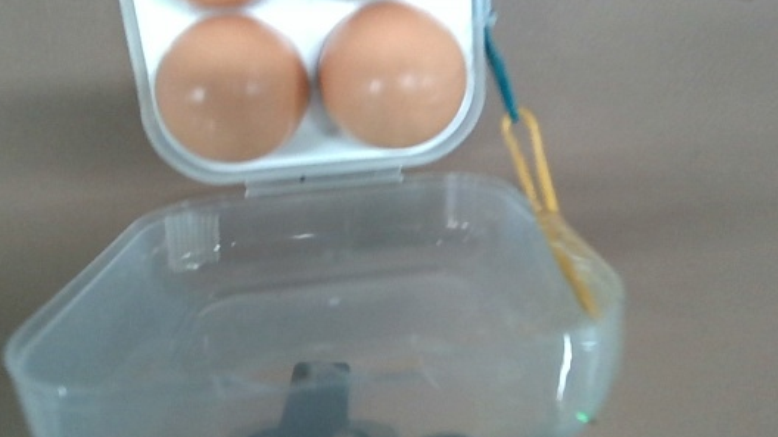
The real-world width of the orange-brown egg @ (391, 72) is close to 4.1 cm.
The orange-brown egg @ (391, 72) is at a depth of 14.7 cm.
